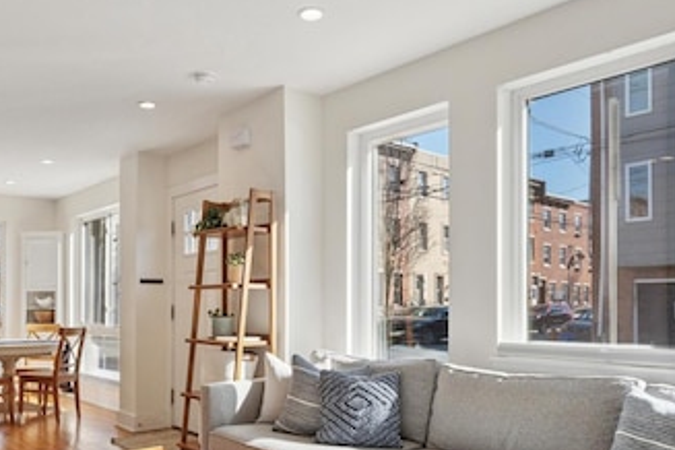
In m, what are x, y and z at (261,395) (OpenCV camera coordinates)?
(-0.43, 0.95, 3.45)

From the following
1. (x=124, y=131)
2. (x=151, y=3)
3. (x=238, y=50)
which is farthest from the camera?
(x=124, y=131)

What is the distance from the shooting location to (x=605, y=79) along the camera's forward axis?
316 cm

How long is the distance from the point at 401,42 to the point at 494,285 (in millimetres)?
1368

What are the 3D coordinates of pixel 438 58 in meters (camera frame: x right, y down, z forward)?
(0.54, -0.89, 3.68)

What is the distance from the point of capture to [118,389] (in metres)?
6.13

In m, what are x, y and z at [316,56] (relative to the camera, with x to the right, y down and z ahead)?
(-0.13, -0.92, 3.68)

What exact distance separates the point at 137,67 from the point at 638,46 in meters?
2.56

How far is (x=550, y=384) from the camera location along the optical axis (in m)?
2.68

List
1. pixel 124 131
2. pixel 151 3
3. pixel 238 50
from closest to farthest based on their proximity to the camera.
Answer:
pixel 151 3
pixel 238 50
pixel 124 131

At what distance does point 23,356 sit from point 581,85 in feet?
16.6

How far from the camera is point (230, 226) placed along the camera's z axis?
13.8 ft

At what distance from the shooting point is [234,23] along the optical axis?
3.21 m

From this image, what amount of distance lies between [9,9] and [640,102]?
2868 mm

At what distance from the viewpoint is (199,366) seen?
4876mm

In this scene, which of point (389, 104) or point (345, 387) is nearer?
point (345, 387)

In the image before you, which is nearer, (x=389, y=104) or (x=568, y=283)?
(x=568, y=283)

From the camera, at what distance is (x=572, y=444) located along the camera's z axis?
246cm

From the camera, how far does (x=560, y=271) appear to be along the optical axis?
3189mm

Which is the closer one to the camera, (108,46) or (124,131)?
(108,46)

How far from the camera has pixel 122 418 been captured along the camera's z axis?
5.51m

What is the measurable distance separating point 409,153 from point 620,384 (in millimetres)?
1918

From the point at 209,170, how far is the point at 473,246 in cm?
272
